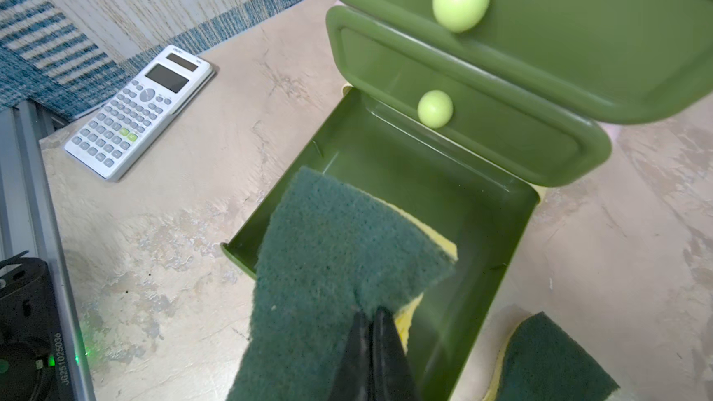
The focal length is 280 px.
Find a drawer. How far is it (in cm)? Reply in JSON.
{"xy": [526, 134], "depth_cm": 17.0}
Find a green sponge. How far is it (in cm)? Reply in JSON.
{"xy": [345, 256], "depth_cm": 10.7}
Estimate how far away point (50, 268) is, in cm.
28.1
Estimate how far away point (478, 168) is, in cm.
28.8
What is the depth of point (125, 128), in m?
0.321
